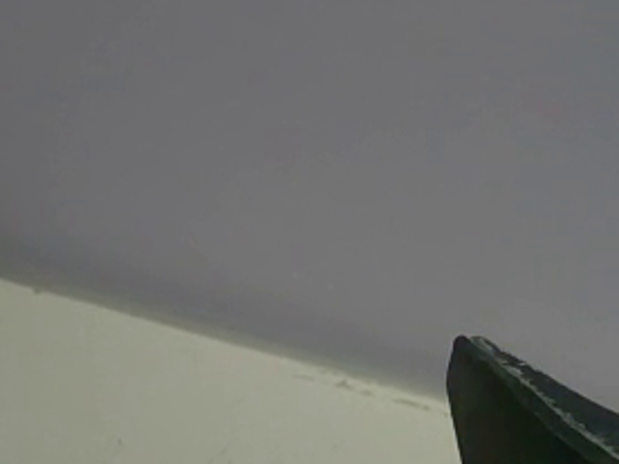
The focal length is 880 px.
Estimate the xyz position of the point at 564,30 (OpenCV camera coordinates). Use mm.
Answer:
(210, -168, 737)

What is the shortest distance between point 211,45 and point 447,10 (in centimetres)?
20.4

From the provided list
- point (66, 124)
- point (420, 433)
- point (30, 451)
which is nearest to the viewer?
point (30, 451)

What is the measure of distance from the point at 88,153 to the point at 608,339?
0.565 m

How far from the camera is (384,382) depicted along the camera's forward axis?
0.949 m

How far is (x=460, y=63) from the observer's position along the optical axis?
760 millimetres

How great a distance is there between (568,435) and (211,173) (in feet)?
2.481

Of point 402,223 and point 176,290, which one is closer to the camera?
point 402,223

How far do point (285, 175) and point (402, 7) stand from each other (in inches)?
7.78

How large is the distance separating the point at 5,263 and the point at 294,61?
0.388 meters

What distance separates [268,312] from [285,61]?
0.292 metres

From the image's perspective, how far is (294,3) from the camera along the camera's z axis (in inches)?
29.04

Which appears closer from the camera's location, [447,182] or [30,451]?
[30,451]

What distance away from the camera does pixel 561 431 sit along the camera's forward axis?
0.103 meters

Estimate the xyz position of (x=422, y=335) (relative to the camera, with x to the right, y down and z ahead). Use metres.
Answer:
(0.118, 0.109, 0.944)

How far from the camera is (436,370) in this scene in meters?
0.950

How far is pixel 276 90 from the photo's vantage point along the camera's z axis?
0.787 m

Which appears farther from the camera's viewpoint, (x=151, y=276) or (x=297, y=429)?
(x=151, y=276)

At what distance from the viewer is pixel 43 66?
78.7 cm

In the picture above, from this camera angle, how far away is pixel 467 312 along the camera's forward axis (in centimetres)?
92.4

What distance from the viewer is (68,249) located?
35.85 inches

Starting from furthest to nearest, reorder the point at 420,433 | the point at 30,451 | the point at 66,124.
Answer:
the point at 420,433 → the point at 66,124 → the point at 30,451

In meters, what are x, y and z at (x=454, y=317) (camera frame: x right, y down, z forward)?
(0.149, 0.088, 0.927)
